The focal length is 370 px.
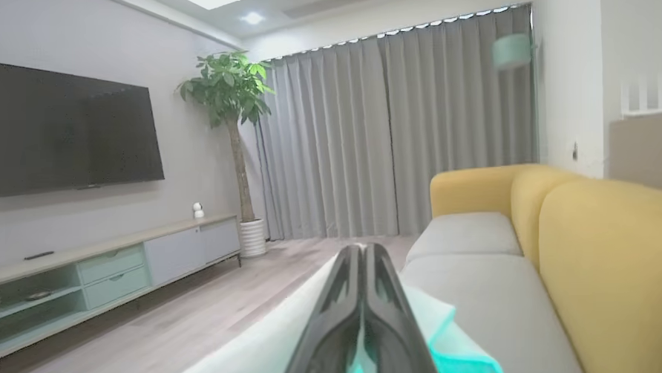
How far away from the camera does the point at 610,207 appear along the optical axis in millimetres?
816

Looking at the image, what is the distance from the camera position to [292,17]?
13.412 feet

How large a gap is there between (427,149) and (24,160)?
3186 mm

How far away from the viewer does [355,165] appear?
4.067 m

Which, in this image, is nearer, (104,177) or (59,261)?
(59,261)

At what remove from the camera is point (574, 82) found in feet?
6.587

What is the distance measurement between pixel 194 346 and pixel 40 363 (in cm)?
84.1

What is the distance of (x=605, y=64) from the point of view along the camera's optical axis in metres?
1.556

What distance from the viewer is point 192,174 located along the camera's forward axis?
350.0cm

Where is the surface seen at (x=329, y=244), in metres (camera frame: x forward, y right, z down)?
(3.905, -0.020, 0.620)

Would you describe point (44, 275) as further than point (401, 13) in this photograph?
No

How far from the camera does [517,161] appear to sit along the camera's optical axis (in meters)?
3.485

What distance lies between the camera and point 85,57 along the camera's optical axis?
2735 mm

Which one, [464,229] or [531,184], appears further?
[464,229]

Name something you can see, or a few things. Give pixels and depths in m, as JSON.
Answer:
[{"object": "low cabinet", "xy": [69, 279], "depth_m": 2.118}, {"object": "TV", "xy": [55, 125], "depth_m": 2.380}, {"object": "plant", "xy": [229, 89], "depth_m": 3.635}]

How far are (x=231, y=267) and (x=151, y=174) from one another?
106.4 cm

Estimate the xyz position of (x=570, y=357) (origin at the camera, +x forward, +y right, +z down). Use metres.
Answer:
(0.766, 0.555, 0.395)

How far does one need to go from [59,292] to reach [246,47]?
3261 mm
